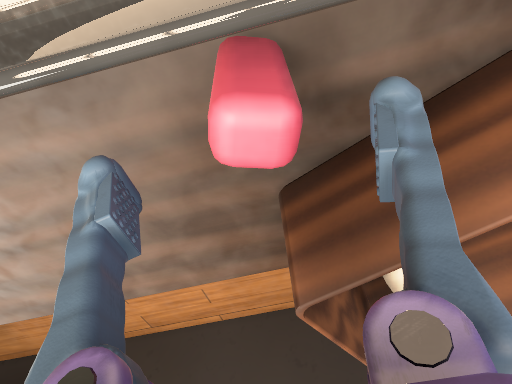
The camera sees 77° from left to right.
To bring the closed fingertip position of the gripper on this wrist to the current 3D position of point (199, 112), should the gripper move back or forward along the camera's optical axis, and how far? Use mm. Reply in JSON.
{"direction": "forward", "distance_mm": 67}

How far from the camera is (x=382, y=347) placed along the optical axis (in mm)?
53

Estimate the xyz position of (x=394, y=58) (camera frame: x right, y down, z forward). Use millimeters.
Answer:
(80, -77, 186)

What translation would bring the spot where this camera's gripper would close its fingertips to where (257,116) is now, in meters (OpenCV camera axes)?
(0.005, -0.007, -0.026)

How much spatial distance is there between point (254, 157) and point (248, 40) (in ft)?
0.248

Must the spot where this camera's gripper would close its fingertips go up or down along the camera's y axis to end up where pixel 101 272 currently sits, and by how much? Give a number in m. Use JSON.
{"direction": "down", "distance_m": 0.042}

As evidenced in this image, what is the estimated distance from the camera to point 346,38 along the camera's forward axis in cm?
17.8

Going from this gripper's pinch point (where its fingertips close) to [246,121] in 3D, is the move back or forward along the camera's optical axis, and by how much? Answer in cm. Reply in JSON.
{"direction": "back", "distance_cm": 2.5}

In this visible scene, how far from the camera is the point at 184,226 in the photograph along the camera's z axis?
0.266 metres

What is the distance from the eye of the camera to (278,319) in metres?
1.736

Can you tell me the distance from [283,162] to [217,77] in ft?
0.145

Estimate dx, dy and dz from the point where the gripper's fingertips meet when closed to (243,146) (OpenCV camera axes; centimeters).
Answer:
(0.0, 0.3, -2.0)

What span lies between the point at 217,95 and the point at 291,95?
0.086 feet

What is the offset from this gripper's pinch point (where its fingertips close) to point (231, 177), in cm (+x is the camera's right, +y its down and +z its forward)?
(-1.3, 0.8, 10.1)

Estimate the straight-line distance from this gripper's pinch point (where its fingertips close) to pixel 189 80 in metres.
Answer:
0.079

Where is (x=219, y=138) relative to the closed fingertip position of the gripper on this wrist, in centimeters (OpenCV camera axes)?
(-0.8, 0.0, -2.1)

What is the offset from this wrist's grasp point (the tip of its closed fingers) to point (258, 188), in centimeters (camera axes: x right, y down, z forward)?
(0.7, 1.6, 10.9)

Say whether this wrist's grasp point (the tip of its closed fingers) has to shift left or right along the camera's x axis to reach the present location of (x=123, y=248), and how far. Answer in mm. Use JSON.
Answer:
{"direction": "left", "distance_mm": 42}

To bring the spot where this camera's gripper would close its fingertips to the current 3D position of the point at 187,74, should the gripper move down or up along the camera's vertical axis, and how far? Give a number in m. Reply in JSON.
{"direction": "up", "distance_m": 0.049}

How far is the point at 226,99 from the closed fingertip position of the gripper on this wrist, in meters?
0.028
